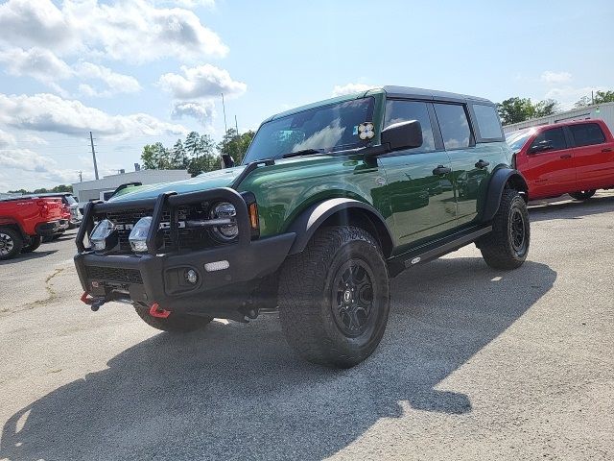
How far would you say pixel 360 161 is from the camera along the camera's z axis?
3463 millimetres

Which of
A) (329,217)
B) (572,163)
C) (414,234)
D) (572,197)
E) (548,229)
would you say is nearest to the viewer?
(329,217)

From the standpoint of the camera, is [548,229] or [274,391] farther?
[548,229]

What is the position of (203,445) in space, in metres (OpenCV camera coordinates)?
(-0.50, 1.04, 2.36)

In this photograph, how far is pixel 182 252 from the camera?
2.72 meters

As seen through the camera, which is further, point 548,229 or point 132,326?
point 548,229

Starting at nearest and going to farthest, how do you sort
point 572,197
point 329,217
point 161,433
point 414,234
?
point 161,433
point 329,217
point 414,234
point 572,197

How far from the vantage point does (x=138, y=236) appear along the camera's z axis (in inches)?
110

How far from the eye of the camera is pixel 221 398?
9.39ft

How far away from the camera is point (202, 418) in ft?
8.65

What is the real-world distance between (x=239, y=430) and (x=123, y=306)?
349cm

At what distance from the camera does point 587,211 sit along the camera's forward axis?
377 inches

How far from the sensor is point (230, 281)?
2.69 metres

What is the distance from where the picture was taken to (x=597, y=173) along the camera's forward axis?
10141 mm

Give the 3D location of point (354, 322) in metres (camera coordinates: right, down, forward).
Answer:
(0.31, 0.59, 3.13)

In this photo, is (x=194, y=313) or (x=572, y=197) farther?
(x=572, y=197)

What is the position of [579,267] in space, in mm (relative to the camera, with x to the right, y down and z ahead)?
(2896, 392, 5148)

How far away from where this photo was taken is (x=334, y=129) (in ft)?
12.6

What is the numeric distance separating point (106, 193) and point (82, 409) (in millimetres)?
1625

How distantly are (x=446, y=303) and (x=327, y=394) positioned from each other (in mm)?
1960

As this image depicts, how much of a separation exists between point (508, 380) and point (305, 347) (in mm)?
1164

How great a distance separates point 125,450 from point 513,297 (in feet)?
11.1

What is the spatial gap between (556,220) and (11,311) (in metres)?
8.71
